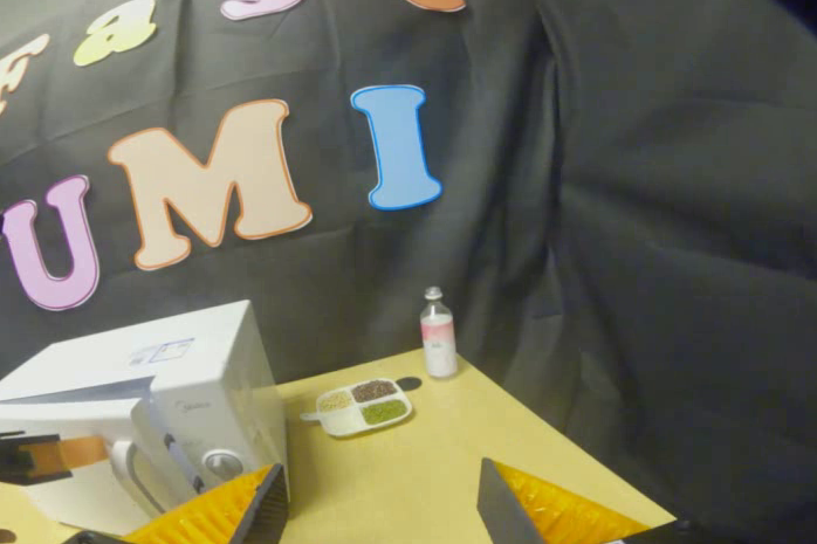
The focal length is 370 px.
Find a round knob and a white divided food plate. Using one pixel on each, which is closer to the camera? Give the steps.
Round knob: at (220, 461), depth ≈ 34.4 cm
White divided food plate: at (366, 406), depth ≈ 63.6 cm
Depths: 34.4 < 63.6
Answer: round knob
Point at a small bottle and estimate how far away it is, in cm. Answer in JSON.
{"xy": [439, 342], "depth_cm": 66.9}
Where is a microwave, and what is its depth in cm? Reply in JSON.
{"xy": [158, 385], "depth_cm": 31.8}
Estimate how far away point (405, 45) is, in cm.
59.4
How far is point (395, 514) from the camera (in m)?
0.401
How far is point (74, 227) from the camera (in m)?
0.573
